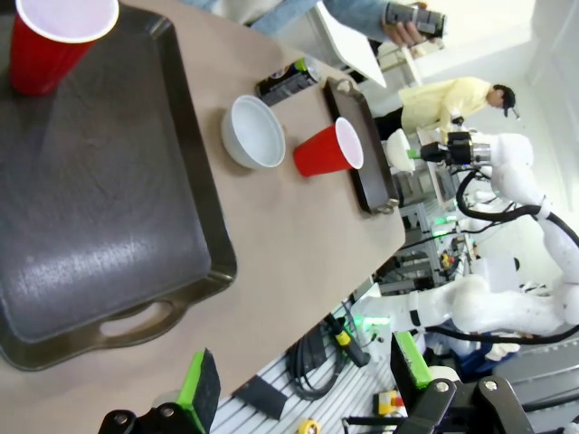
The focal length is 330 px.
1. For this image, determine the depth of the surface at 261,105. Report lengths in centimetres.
Looks like 48.0 cm.
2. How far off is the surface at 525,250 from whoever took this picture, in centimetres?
Estimated at 334.7 cm.
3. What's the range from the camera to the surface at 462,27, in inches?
It's about 130.1 in away.
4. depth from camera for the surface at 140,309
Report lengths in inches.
I'd estimate 12.2 in.
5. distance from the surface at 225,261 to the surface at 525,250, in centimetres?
Straight line: 431.8 cm.
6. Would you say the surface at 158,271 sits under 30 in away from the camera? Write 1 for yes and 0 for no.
1
